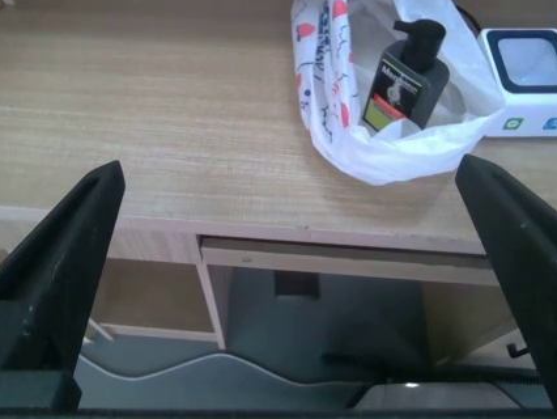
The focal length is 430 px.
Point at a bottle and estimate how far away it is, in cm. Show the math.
Position in the image: (412, 76)
Opposite edges: (377, 68), (443, 90)
Span in the image = √((443 − 377)² + (90 − 68)²) = 70 px
True span ≈ 6.3 cm
Distance from the camera = focal length × true span / span in the image = 430 × 6.3 / 70 = 38.7 cm
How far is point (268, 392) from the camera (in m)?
0.931
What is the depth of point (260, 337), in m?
0.993
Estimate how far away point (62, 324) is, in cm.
8.9
